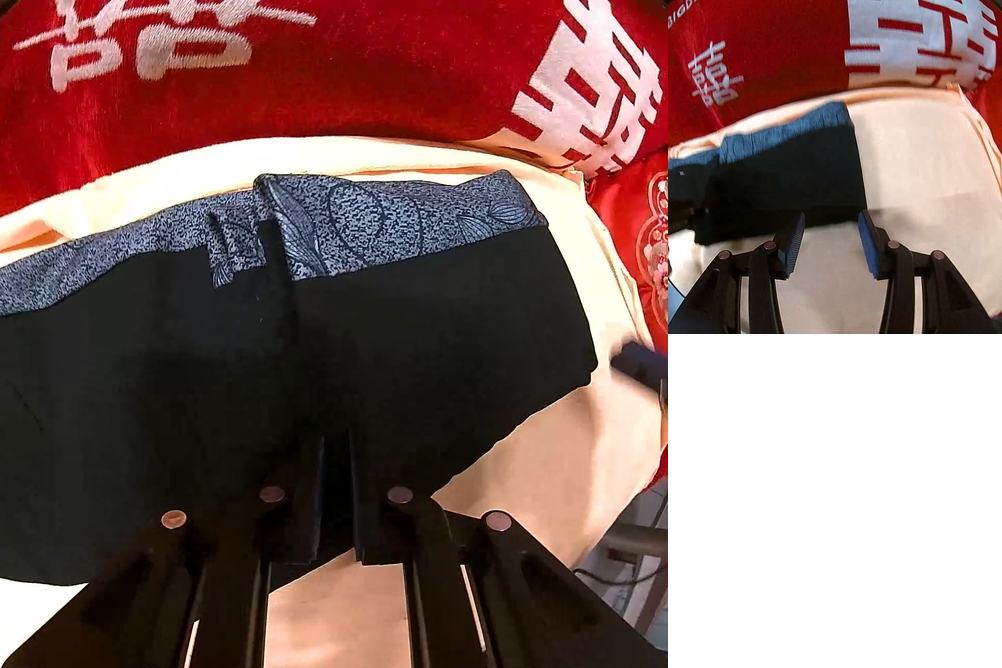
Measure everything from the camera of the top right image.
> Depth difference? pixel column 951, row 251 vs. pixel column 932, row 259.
8.7 cm
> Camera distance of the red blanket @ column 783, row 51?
19.6 cm
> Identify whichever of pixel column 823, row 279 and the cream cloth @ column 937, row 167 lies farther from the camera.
The cream cloth @ column 937, row 167
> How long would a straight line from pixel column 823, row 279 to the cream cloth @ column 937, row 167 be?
22.1 cm
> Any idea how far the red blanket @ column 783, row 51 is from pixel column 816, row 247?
29.8 cm
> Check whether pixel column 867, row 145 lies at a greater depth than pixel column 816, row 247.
Yes
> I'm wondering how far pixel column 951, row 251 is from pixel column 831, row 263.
16.6 cm
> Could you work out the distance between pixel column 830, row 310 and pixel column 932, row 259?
17.4 cm
